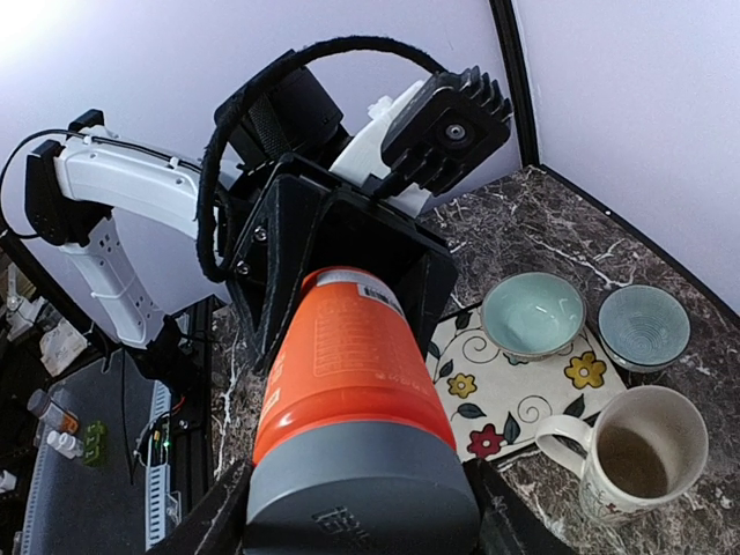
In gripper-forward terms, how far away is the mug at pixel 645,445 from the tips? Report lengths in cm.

11.7 cm more.

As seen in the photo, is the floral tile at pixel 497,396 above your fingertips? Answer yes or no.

Yes.

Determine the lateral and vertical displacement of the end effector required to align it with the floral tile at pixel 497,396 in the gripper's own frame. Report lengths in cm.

Move the gripper 15.6 cm right and 21.3 cm down.

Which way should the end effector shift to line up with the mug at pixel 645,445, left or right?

For the mug at pixel 645,445, it's right.

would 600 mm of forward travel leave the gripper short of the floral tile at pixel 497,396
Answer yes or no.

no

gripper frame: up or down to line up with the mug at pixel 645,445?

In the end effector's frame, pointing straight at the mug at pixel 645,445 requires the gripper to move down.

